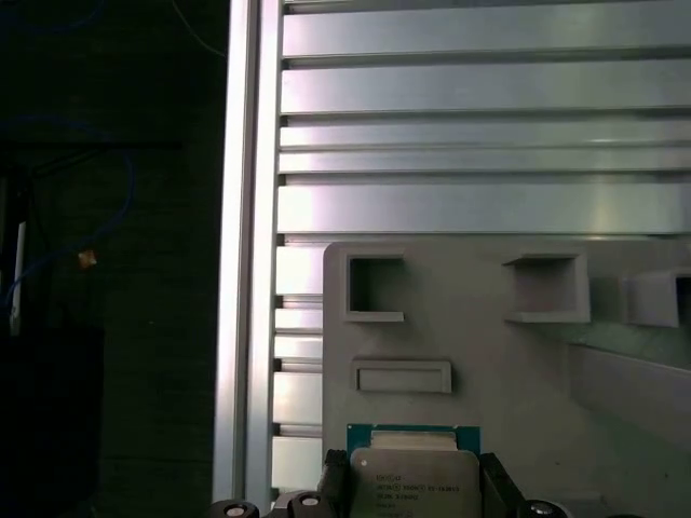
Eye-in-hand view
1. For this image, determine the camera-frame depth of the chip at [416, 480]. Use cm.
Its depth is about 11.5 centimetres.
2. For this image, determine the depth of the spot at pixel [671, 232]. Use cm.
Its depth is about 25.5 centimetres.
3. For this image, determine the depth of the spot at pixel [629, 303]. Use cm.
Its depth is about 24.2 centimetres.
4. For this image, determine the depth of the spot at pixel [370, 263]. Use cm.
Its depth is about 26.1 centimetres.
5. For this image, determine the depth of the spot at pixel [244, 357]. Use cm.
Its depth is about 27.2 centimetres.
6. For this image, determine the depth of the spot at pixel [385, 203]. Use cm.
Its depth is about 27.0 centimetres.
